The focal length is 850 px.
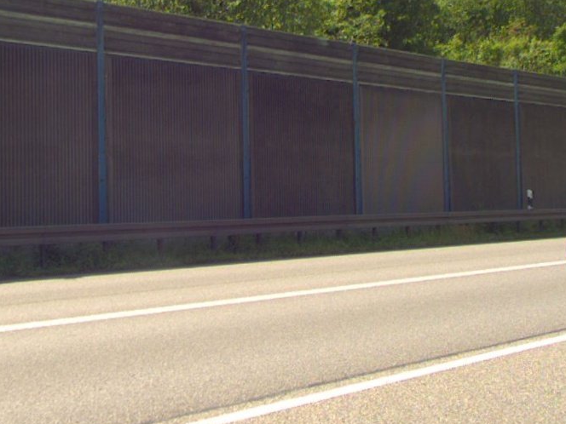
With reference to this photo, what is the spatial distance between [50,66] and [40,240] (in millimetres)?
3513

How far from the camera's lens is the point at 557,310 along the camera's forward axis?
10.4 metres

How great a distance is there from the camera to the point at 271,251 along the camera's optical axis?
17.3 m

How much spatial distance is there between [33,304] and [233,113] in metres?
9.69

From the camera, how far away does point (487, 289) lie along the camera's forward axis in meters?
12.3

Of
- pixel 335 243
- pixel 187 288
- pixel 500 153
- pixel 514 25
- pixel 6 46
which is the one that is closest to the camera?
pixel 187 288

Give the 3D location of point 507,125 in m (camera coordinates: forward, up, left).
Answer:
(27.36, 2.60, -6.78)

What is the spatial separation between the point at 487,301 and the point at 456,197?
1462 centimetres

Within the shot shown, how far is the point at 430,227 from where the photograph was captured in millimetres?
22259

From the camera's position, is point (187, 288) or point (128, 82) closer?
point (187, 288)

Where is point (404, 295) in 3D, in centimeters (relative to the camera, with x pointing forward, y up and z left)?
(1145, -104, -153)

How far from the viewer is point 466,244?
20872 millimetres

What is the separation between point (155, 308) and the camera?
9893 millimetres

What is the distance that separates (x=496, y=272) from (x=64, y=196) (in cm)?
772

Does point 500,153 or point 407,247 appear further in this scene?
point 500,153

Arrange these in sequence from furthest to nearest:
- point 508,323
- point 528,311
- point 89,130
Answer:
point 89,130
point 528,311
point 508,323

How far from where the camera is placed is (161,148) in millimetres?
17409

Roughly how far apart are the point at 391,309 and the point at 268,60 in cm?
1082

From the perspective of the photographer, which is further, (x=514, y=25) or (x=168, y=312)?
(x=514, y=25)

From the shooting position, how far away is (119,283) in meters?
12.2

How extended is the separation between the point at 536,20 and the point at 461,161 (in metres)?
56.8

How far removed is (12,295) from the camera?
10.7 metres

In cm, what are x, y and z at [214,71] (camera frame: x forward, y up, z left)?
(1856, 298, 153)
